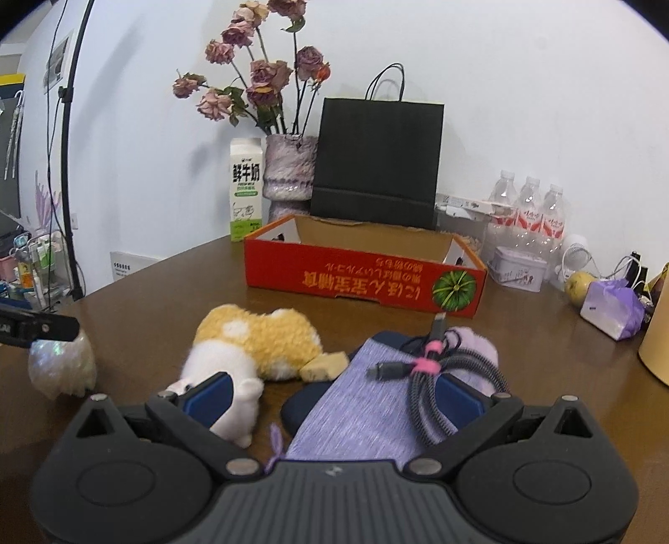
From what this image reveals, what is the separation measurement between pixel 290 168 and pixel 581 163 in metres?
0.682

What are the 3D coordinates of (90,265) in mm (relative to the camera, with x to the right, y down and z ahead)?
(-1223, -183, 1193)

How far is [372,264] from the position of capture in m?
0.391

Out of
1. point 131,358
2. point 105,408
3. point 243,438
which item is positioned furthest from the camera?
point 131,358

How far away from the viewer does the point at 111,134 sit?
87.6 cm

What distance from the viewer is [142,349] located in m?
0.277

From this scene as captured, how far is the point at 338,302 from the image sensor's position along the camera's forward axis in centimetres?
41.3

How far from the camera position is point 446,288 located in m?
0.387

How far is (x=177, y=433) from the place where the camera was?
65 mm

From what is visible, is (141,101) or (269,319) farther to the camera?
(141,101)

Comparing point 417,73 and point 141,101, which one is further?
point 141,101

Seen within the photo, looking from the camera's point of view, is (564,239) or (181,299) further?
(564,239)

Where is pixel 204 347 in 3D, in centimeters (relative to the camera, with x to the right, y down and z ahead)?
(-9.3, 3.2, 20.6)

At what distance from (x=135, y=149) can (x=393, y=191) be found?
95.8cm

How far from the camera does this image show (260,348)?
0.737 feet

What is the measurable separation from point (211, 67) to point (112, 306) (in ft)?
2.571

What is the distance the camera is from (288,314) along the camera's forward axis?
10.03 inches

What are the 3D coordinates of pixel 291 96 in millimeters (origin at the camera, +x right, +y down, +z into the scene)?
(-112, -521, 661)

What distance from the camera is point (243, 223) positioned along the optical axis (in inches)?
26.00

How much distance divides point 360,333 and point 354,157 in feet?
1.323

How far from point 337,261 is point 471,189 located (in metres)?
0.433

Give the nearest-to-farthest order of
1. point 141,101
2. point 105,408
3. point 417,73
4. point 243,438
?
point 105,408 → point 243,438 → point 417,73 → point 141,101

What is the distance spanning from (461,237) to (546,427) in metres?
0.582
